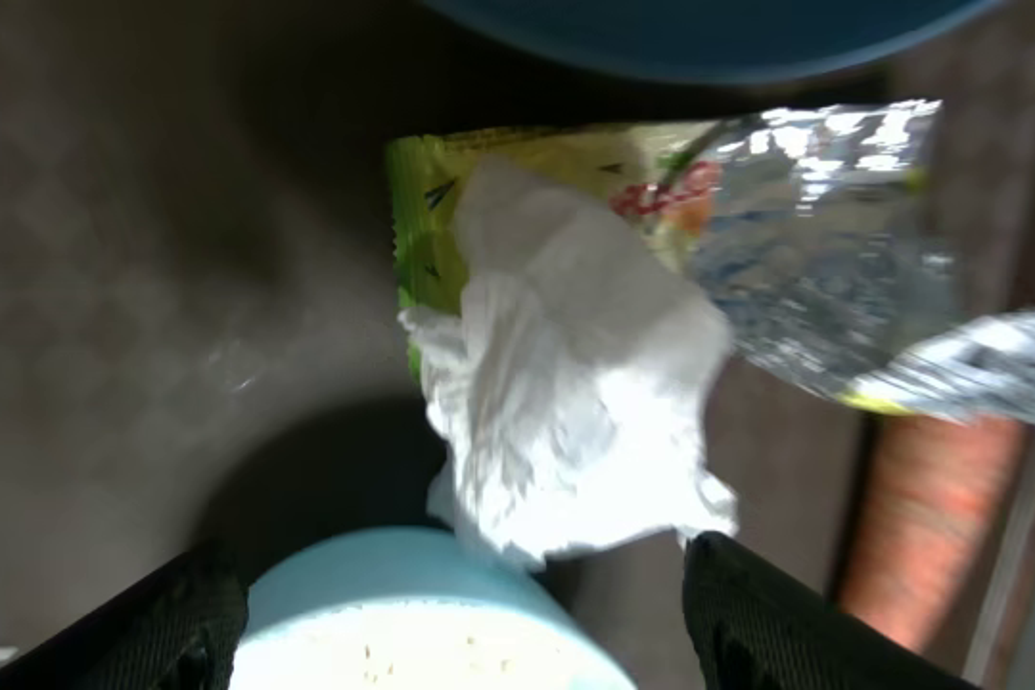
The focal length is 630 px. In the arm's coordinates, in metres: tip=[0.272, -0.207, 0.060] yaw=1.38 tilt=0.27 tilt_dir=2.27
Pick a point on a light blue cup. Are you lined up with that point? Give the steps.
Light blue cup: pixel (388, 564)
Where the gripper would land: (411, 419)
Offset right in the image ≈ -0.008 m
Offset up in the image ≈ -0.021 m
Image right, in the arm's axes = (cos(yaw), sin(yaw)) = (cos(1.38), sin(1.38)) = (0.190, 0.982)
Image up, in the arm's axes = (-sin(yaw), cos(yaw)) = (-0.982, 0.190)
Move = offset right × image right + offset up × image up = -0.008 × (0.190, 0.982) + (-0.021) × (-0.982, 0.190) = (0.019, -0.012) m
Target = tip + move = (0.272, -0.207) + (0.019, -0.012) = (0.291, -0.219) m
Length of the move = √(0.019² + (-0.012)²) = 0.022 m
Lined up (within 0.02 m)? 0.022 ≥ 0.02, so no
